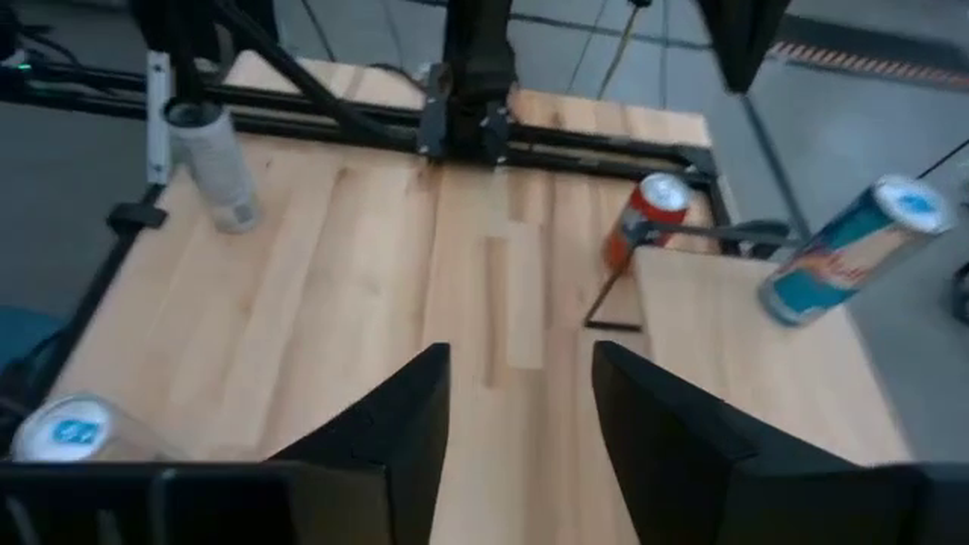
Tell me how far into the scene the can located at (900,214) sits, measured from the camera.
32.6 centimetres.

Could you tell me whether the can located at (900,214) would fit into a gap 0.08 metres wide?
Yes

